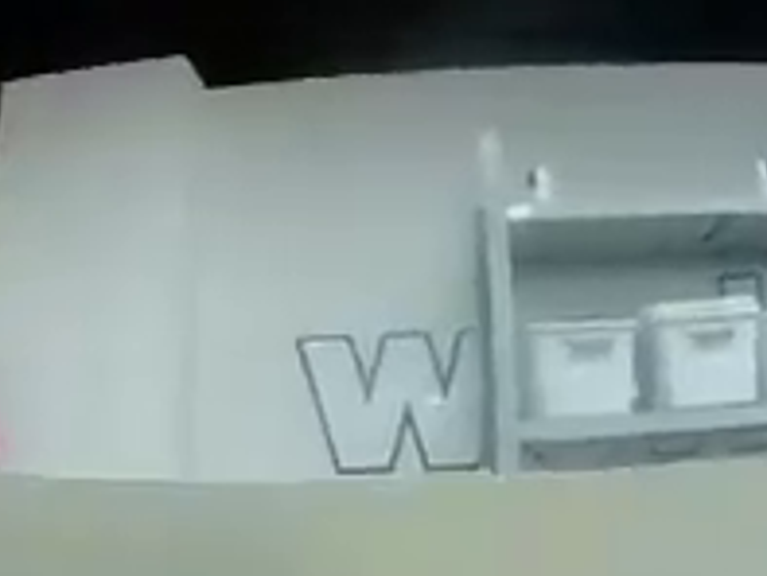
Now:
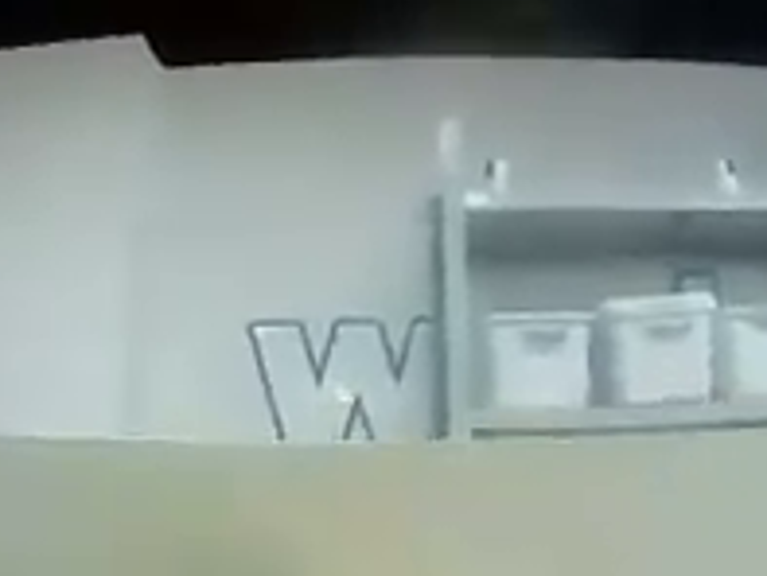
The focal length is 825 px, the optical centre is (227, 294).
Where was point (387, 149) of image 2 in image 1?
[430, 161]
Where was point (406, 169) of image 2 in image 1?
[450, 180]
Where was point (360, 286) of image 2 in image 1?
[406, 298]
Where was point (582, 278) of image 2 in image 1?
[626, 284]
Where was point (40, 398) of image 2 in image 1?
[93, 419]
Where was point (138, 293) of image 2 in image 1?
[187, 313]
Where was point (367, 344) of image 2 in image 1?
[415, 356]
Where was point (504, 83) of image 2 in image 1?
[543, 92]
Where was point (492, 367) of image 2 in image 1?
[539, 377]
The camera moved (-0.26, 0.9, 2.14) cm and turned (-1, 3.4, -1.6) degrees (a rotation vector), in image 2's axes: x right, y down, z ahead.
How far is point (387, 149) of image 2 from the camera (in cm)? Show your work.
Same point in image 1: (430, 161)
Lens distortion: small
With the camera's turn undone = (430, 161) rotated by (1, -3.4, 1.6) degrees = (383, 153)
Shift in x = 383 − 387 = -4 px, too small to triangulate
Estimated depth ≈ 277.7 cm
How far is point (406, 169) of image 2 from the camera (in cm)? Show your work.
Same point in image 1: (450, 180)
Lens distortion: small
With the camera's turn undone = (450, 180) rotated by (1, -3.4, 1.6) degrees = (402, 173)
Shift in x = 402 − 406 = -4 px, too small to triangulate
Estimated depth ≈ 274.7 cm
